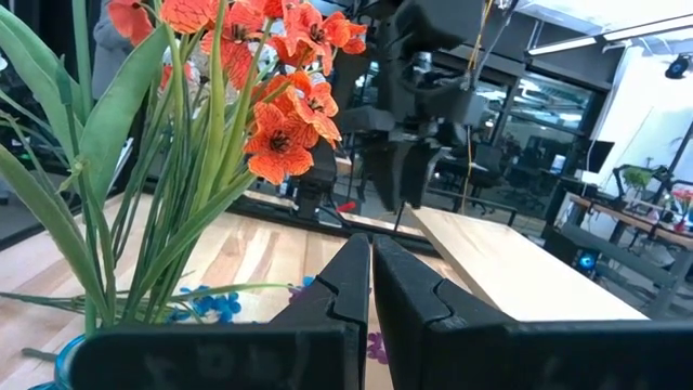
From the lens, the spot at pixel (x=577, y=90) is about 4.12 m away.
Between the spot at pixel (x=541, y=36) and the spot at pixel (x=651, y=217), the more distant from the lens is the spot at pixel (x=541, y=36).
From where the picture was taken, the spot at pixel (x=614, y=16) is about 3.27 m away.
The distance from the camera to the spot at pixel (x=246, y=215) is 0.74 m.
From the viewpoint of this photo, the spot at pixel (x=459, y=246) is 0.44 m away.
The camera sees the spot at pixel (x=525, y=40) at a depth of 3.93 m.
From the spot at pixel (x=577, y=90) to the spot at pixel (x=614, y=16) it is 0.98 m.
